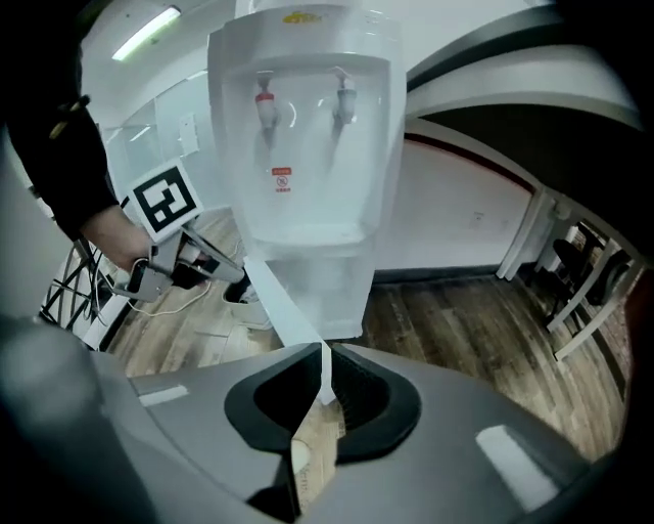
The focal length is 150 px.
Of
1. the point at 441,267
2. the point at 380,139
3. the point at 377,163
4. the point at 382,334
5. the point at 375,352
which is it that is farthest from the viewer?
the point at 441,267

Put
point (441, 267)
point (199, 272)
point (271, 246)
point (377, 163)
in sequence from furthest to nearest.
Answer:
1. point (441, 267)
2. point (271, 246)
3. point (377, 163)
4. point (199, 272)

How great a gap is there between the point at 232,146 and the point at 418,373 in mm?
346

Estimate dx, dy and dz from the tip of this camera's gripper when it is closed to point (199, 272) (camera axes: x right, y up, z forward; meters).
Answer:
(-0.159, 0.043, 0.061)

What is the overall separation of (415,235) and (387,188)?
480 millimetres

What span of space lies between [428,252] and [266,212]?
0.732 metres

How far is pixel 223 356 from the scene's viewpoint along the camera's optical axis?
0.500 meters

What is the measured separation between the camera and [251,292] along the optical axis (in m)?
0.585

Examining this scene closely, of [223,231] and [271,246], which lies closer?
[271,246]

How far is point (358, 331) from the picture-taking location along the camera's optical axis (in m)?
0.533

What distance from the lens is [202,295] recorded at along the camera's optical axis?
745 millimetres

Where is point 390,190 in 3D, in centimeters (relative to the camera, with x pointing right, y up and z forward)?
(10.8, 12.6, 23.9)

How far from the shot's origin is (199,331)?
579 millimetres

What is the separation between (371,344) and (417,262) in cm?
45.8

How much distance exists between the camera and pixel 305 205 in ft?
0.917

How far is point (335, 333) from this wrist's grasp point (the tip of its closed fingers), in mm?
459

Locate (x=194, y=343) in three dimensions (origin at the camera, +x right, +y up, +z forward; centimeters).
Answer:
(-60.8, -35.8, 53.0)

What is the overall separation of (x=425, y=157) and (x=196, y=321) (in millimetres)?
1224

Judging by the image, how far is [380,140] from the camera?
20.0 centimetres

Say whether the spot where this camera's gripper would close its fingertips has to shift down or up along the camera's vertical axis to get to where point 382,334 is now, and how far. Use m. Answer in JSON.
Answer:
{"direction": "down", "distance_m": 0.225}

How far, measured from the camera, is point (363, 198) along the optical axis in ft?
0.906

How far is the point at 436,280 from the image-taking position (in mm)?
763

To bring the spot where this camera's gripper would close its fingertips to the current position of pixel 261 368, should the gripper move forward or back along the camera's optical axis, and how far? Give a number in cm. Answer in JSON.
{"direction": "back", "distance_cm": 4.0}

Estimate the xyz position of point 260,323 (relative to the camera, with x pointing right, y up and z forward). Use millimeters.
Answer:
(-263, -229, 551)

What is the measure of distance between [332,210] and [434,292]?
2.399ft

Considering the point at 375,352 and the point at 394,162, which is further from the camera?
the point at 394,162

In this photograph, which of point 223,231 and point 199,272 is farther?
point 223,231
